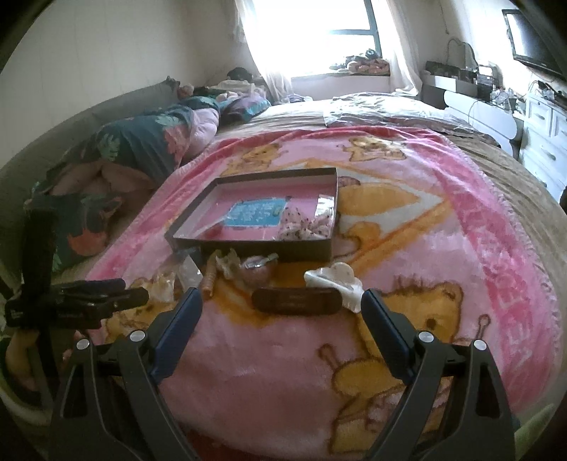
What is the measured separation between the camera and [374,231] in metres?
0.32

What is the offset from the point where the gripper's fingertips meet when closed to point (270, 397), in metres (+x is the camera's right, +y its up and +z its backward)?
(-0.012, -0.131, -0.046)

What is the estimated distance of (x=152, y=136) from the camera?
22.89 inches

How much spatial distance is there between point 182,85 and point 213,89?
0.37 m

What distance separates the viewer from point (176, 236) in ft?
1.30

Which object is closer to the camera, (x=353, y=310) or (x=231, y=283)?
(x=353, y=310)

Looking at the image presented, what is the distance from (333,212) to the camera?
334 millimetres

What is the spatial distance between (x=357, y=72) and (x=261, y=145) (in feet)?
7.79

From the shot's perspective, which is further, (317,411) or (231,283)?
(231,283)

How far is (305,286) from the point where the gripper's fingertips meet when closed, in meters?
0.15

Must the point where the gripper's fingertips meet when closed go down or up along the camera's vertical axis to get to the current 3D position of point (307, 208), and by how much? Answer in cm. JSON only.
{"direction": "up", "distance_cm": 8.3}

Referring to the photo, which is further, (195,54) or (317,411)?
(195,54)

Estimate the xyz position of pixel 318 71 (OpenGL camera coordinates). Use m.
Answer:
(0.494, 2.128, -2.257)

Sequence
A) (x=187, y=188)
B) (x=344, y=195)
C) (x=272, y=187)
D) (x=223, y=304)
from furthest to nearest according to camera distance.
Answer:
(x=187, y=188) → (x=272, y=187) → (x=344, y=195) → (x=223, y=304)

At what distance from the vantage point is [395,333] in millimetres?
74

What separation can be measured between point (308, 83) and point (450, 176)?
2.64m

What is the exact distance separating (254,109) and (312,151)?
1009mm

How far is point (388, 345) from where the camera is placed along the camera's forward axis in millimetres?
78

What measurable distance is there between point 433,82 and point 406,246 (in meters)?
2.66

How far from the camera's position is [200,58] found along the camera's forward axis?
2.12 metres

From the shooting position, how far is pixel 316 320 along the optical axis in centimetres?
22.9

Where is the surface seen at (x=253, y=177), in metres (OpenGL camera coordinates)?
(-0.066, 0.131, -0.500)

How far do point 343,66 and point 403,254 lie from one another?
2997 mm

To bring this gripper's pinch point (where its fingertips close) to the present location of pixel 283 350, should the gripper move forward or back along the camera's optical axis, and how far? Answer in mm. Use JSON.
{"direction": "forward", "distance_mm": 81}

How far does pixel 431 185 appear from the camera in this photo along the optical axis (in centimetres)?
37.7

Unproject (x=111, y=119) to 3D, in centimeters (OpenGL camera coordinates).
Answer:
(-126.7, 84.8, -108.5)

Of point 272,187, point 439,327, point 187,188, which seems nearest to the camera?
point 439,327
